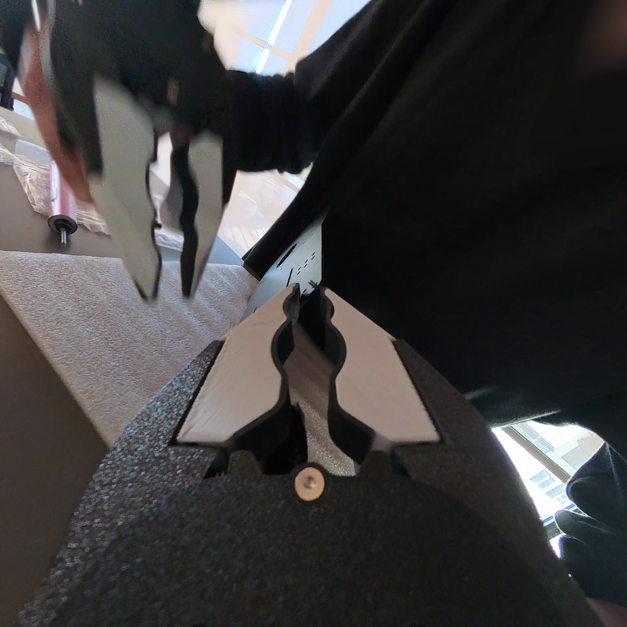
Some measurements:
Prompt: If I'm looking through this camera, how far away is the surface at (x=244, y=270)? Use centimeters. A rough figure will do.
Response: 43 cm

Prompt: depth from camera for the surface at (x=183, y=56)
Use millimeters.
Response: 143 mm

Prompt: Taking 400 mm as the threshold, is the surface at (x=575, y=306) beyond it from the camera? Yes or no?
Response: no

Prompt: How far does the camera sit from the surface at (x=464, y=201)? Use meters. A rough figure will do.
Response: 0.23 m

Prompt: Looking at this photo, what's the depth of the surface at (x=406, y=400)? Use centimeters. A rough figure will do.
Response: 7 cm

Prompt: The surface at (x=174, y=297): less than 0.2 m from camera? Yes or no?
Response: no

